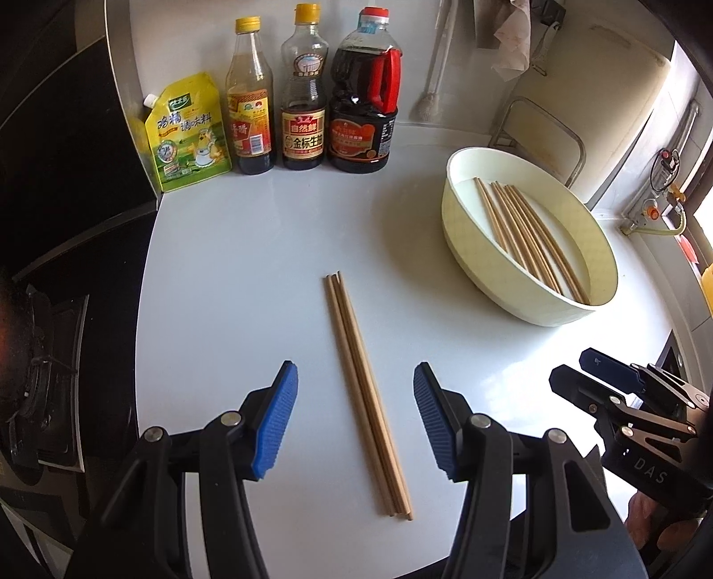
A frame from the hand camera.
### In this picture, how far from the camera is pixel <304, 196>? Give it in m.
0.353 metres

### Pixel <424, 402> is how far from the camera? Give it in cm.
10.2 centimetres

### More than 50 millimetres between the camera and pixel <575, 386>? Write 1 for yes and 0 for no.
1

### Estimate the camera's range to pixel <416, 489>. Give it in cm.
18.8 centimetres

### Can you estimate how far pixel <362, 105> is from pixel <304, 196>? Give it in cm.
15.2 centimetres

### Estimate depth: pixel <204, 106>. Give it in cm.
28.2 centimetres

